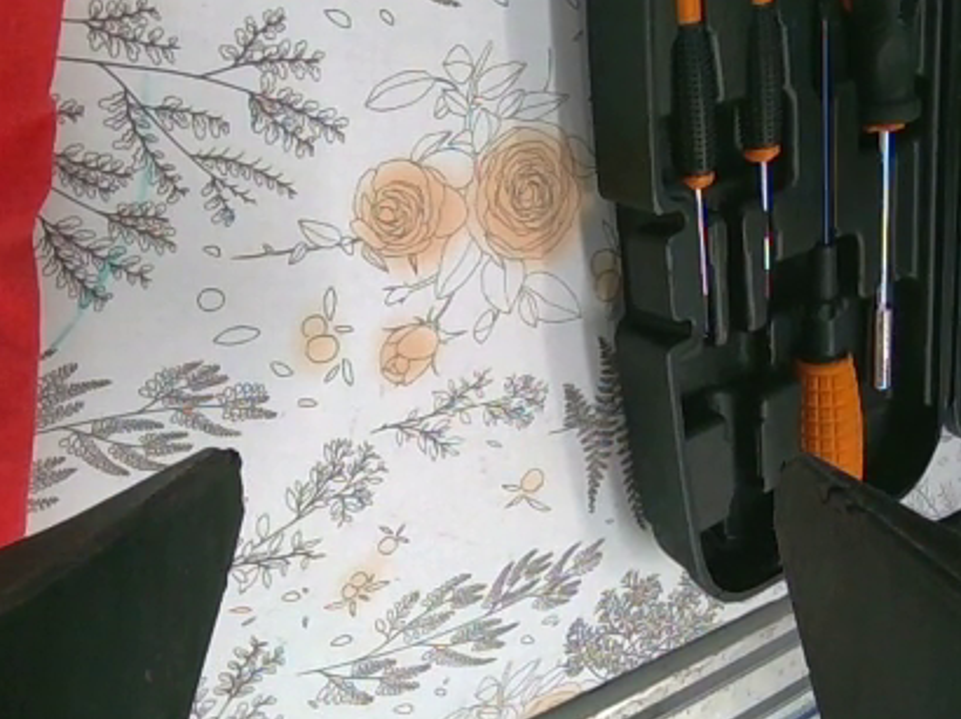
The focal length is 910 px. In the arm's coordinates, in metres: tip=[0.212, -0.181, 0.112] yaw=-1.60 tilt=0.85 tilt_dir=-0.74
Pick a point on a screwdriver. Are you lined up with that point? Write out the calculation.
Screwdriver: at (694, 76)
Going straight down, the gripper lands at: (268, 339)
Offset right in the image: about 0.116 m
Offset up in the image: about 0.064 m
Image right, in the arm's axes = (cos(yaw), sin(yaw)) = (cos(-1.60), sin(-1.60)) = (-0.029, -1.000)
Image up, in the arm's axes = (-sin(yaw), cos(yaw)) = (1.000, -0.029)
Move = offset right * image right + offset up * image up = 0.116 * (-0.029, -1.000) + 0.064 * (1.000, -0.029) = (0.061, -0.118) m
Target = tip + move = (0.212, -0.181) + (0.061, -0.118) = (0.273, -0.299) m
Distance to move = sqrt(0.061^2 + (-0.118)^2) = 0.133 m
Lined up (within 0.02 m)? 0.133 >= 0.02, so no
